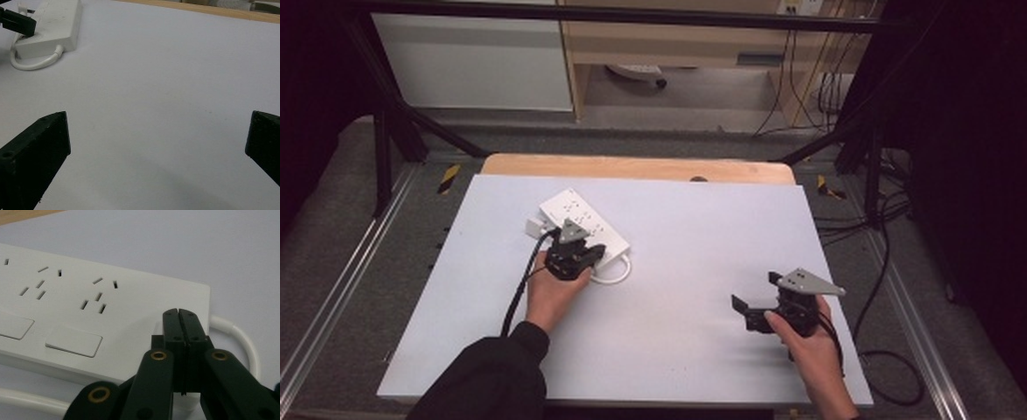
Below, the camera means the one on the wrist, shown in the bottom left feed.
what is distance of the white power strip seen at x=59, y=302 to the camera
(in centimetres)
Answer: About 13.1 centimeters from the camera.
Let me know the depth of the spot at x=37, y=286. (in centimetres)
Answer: 13.9 centimeters, roughly.
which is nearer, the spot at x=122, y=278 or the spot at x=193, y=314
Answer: the spot at x=193, y=314
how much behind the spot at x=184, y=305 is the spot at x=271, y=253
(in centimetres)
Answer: That's about 7.5 centimeters.
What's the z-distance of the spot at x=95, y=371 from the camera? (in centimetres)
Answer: Somewhere near 10.3 centimeters.
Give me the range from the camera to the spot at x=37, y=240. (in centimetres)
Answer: Depth: 21.5 centimeters.
